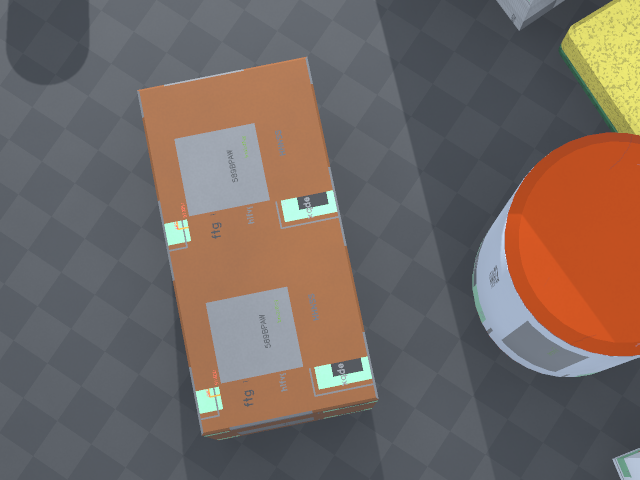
What's the depth of the spot at x=233, y=287 in this frame, in centimetres? 48.3 cm
camera to the box near x=257, y=250 distance pls
Report lengths in centimetres. 48.5 cm
Please report the distance between the lens and the spot at x=138, y=154. Report lengths in centimetres. 57.2 cm
How far does the spot at x=386, y=100 lie from the point of view of this shot, in centimetres? 57.5 cm
From the camera, how far is the spot at x=265, y=325, in centimetres? 48.0 cm
Which of these is closer to the viewer: the spot at x=382, y=427 or the spot at x=217, y=400? the spot at x=217, y=400
